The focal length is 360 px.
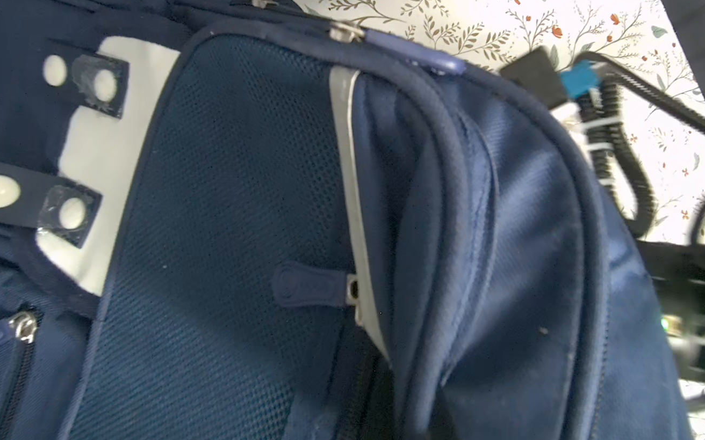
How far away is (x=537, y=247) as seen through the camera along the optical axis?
0.078m

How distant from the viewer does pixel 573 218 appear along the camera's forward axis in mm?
77

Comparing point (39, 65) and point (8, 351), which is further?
point (39, 65)

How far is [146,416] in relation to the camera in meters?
0.144

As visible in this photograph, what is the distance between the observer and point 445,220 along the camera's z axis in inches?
2.76

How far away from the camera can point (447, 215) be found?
0.230ft

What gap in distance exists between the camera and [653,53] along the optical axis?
418mm

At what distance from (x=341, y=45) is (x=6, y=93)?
9.13 inches

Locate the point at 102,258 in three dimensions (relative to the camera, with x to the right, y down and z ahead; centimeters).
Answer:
(-11.6, 1.6, 19.4)

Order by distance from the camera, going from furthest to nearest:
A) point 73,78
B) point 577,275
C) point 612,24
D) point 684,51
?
point 684,51 > point 612,24 > point 73,78 > point 577,275

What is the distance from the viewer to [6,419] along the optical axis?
186 millimetres

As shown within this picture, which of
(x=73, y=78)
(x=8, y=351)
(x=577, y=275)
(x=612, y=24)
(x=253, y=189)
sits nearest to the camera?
(x=577, y=275)

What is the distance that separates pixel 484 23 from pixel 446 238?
0.387 m

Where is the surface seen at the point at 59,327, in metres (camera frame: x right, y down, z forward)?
(-0.131, 0.044, 0.192)

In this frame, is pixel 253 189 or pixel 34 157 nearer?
pixel 253 189

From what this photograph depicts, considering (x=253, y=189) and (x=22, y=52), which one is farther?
(x=22, y=52)

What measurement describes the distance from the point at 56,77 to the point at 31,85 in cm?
1.8

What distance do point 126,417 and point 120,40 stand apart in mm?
171

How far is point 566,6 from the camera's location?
39.4 cm

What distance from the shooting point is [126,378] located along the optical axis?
0.502ft

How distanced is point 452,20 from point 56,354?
0.390m

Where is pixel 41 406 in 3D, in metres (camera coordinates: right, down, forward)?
(-0.133, 0.074, 0.188)

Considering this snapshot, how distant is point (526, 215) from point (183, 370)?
0.390ft
